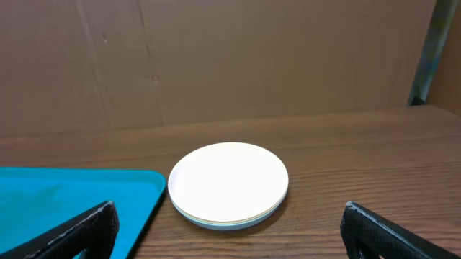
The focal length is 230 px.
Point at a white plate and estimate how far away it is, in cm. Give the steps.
Pixel: (227, 180)
Opposite edges: (168, 183), (287, 183)
Size in the image = 287 - 168 = 119 px
Physical size ≈ 18.1 cm
Distance from the camera = focal length * physical size / size in the image = 230 * 18.1 / 119 = 35.0 cm
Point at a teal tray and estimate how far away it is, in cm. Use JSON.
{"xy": [47, 195], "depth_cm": 40.0}
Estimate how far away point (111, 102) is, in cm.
62.1
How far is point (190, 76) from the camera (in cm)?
59.3
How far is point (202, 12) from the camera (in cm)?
53.3
